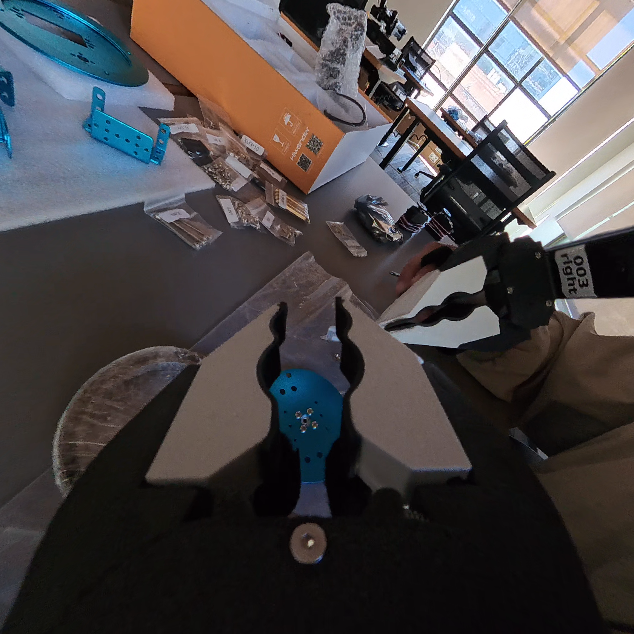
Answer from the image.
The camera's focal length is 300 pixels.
<question>What's the depth of pixel column 125, row 130 in this frame?
[A] 49.4 cm [B] 24.9 cm</question>
<answer>[B]</answer>
<question>What distance separates the orange box seen at column 235, row 76 from the camera?
[A] 66.8 cm [B] 37.0 cm [C] 20.5 cm</question>
<answer>[B]</answer>
<question>Is pixel column 487, row 309 more distant from the camera than 40 cm?
[A] Yes [B] No</question>
<answer>[B]</answer>
<question>How far from the camera would you say pixel column 558, row 367 is?
[A] 38.9 cm [B] 73.4 cm</question>
<answer>[A]</answer>
